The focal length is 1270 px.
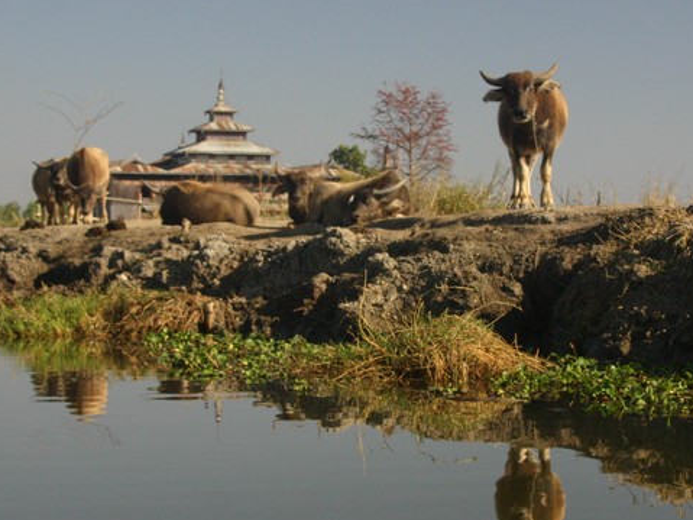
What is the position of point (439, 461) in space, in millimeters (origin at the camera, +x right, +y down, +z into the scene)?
(487, 1058, 6667)

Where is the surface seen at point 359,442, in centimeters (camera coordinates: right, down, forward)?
(8, 103, 723)

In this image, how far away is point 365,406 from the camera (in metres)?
8.59

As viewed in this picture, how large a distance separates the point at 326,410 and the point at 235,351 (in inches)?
119

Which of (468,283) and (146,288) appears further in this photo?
(146,288)

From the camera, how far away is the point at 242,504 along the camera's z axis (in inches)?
224

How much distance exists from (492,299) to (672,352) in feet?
6.98

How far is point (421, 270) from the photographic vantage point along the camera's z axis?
11.8 metres

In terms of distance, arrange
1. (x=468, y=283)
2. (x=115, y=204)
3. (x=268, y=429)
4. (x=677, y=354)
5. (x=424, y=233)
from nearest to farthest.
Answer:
(x=268, y=429) < (x=677, y=354) < (x=468, y=283) < (x=424, y=233) < (x=115, y=204)

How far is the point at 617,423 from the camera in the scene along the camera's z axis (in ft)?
25.3

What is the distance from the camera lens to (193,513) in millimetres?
5539

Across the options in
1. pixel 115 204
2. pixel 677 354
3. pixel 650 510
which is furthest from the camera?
pixel 115 204

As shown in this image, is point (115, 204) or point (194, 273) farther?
point (115, 204)

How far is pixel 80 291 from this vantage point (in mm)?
16405

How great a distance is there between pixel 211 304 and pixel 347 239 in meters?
1.81

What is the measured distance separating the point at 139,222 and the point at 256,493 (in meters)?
20.9

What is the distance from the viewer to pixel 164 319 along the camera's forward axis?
13023 mm

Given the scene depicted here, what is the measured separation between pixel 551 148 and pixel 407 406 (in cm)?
992

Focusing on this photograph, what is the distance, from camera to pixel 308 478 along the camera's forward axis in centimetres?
624

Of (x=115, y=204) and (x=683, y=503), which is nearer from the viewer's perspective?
(x=683, y=503)

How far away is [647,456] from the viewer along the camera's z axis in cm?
672

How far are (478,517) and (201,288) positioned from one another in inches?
387

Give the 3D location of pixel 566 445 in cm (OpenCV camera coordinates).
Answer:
(123, 104, 705)
